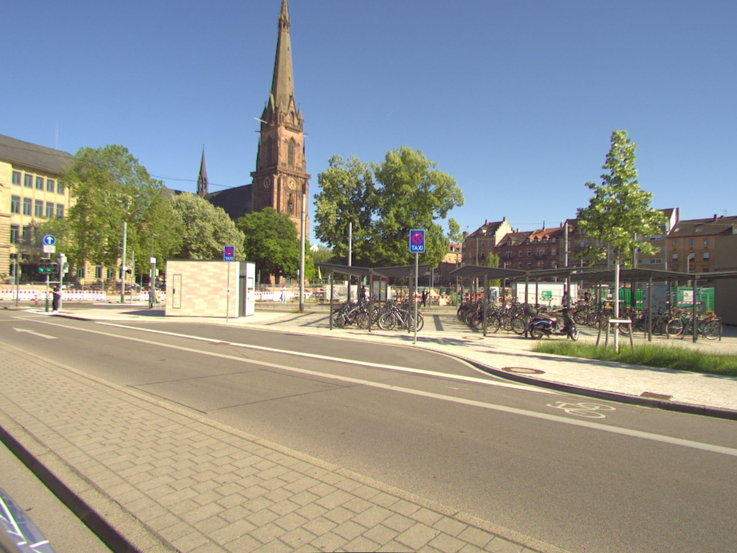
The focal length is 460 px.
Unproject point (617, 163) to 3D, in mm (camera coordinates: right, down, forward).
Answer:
(6678, -2938, 12321)

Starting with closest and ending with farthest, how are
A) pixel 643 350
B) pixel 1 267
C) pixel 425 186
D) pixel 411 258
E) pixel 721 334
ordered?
pixel 643 350
pixel 721 334
pixel 411 258
pixel 425 186
pixel 1 267

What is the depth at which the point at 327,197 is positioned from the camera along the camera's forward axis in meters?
67.0

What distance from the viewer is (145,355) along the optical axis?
9988 mm

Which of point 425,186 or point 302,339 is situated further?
point 425,186

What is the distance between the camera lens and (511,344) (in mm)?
14638

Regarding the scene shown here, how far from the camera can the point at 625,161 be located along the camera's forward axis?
12.3m

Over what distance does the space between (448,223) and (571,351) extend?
52432 millimetres

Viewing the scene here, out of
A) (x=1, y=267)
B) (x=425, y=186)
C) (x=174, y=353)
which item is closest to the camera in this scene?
(x=174, y=353)

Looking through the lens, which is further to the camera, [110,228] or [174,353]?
[110,228]

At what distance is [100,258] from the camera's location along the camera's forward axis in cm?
6628

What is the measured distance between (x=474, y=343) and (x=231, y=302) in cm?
1307

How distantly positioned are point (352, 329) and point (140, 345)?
8.05 metres

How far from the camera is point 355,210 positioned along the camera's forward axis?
68.5 meters

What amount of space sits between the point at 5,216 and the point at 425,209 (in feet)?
200

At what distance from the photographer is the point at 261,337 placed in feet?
47.9

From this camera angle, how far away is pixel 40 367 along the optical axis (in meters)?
7.37

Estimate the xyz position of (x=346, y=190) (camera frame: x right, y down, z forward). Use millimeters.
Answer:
(-3040, -11778, 64724)

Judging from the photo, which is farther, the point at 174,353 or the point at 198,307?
the point at 198,307

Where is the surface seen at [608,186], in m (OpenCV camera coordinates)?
(6.15, -2.24, 11.80)

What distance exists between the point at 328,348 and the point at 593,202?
27.3 ft

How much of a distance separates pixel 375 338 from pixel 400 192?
4824 centimetres

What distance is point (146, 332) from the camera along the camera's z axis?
16213 mm
